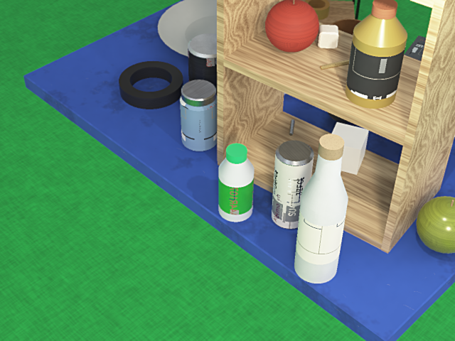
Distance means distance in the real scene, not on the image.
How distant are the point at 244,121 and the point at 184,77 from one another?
24.0 cm

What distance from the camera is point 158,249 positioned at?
2.31 meters

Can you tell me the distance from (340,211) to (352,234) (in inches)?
6.55

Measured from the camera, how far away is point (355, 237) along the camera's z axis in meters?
1.10

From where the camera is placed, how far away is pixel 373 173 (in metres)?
1.19

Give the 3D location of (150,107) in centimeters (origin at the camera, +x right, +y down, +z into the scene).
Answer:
(-13.6, -11.1, 132.5)

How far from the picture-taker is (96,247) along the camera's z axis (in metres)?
2.31

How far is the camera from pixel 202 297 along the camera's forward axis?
217.4 cm

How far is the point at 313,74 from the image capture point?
41.23 inches

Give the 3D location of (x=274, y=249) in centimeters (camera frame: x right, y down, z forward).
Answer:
(6.8, 11.3, 108.7)

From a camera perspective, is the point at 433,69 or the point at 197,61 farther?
the point at 197,61

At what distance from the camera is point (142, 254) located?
2293mm

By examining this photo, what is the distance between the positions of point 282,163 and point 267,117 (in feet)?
0.82

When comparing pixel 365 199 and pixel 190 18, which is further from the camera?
pixel 190 18

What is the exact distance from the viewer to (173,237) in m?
2.35

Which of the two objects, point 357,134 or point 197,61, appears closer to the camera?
point 357,134

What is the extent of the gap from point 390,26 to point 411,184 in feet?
0.73

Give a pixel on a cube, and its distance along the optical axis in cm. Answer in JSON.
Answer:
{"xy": [352, 146], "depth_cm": 115.8}
